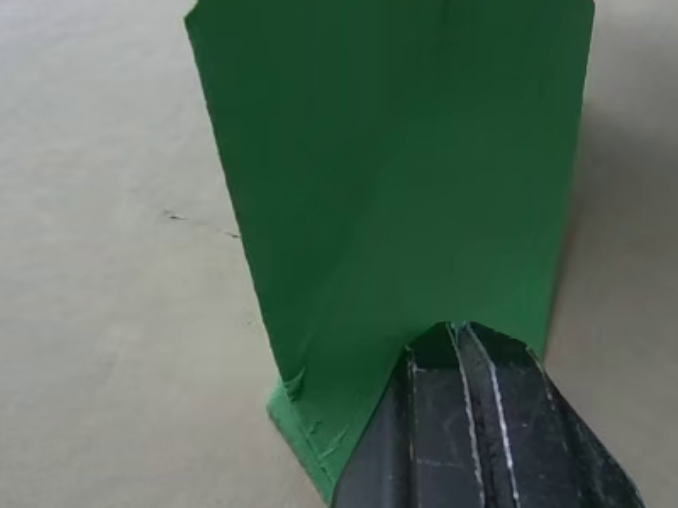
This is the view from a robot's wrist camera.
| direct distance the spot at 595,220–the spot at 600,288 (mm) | 16 |
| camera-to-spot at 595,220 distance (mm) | 123 |
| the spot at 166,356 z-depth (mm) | 101 |
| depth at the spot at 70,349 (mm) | 103 |
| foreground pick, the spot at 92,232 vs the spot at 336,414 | spot at 336,414 |
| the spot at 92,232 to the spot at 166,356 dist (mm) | 28 |
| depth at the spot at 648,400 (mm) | 100 |
